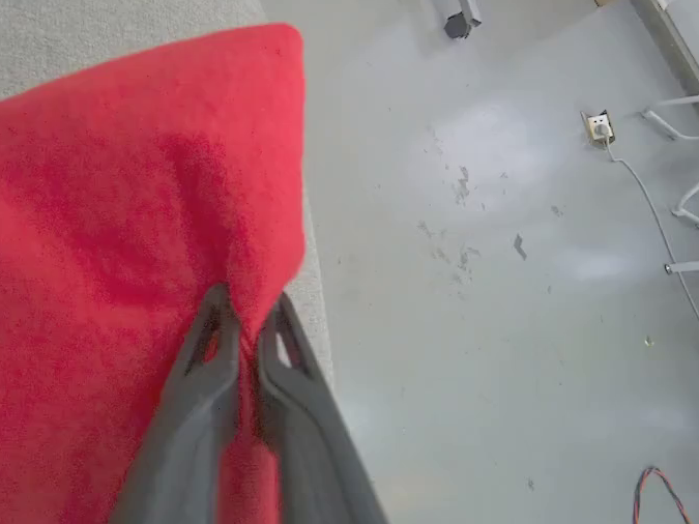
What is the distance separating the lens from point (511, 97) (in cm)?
148.7

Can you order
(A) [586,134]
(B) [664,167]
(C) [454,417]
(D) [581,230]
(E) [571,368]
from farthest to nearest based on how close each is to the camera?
(B) [664,167], (A) [586,134], (D) [581,230], (E) [571,368], (C) [454,417]

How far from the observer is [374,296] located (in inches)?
36.56

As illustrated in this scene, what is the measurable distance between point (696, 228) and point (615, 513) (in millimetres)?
1414

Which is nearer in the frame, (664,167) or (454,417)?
(454,417)

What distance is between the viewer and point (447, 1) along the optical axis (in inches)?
53.86

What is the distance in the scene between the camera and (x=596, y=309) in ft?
4.970

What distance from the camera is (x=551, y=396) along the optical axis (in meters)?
1.250

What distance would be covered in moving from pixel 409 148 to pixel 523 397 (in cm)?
56.4

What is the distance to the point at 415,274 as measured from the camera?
1023mm

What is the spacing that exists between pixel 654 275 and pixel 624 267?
0.220 metres

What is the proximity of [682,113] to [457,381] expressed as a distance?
217.3cm

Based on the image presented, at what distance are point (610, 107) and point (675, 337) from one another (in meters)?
0.793

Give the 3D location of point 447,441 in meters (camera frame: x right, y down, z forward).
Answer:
(0.167, 0.317, 0.970)

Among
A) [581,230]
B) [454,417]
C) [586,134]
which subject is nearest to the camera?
[454,417]

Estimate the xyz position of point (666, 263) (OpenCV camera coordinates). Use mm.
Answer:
(1029, 4, 1964)

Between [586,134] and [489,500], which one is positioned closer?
[489,500]

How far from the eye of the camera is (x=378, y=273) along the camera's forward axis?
0.950 metres

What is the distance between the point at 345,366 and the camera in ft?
2.759

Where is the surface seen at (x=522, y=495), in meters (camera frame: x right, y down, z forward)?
(0.322, 0.447, 1.082)

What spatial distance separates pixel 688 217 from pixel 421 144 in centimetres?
158.1

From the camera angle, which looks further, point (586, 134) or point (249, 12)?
point (586, 134)

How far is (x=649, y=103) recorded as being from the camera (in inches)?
91.35
